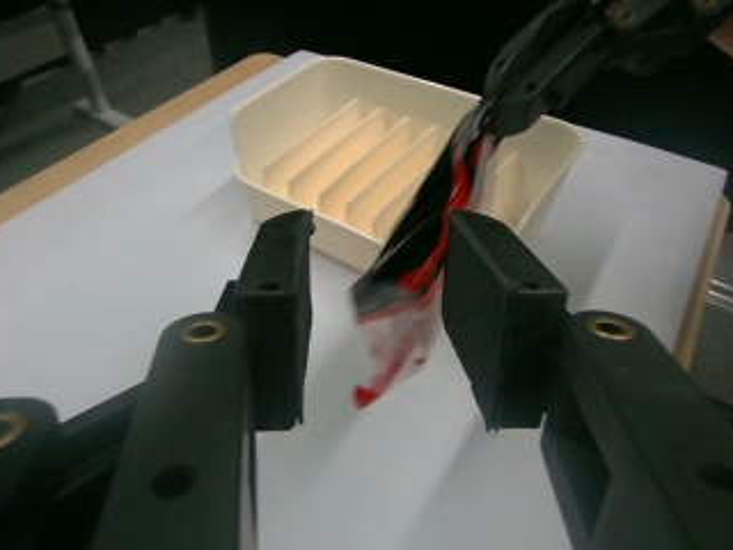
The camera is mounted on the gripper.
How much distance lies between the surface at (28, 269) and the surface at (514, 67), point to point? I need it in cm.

39.0 cm or so.

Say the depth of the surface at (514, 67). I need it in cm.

It's 16.8 cm away.

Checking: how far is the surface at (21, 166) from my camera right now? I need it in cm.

Close to 161.6 cm.

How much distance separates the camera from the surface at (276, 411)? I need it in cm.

Roughly 8.4 cm from the viewpoint.

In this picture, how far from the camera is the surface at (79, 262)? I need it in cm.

38.9 cm from the camera.

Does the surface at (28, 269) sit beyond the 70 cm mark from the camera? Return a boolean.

false

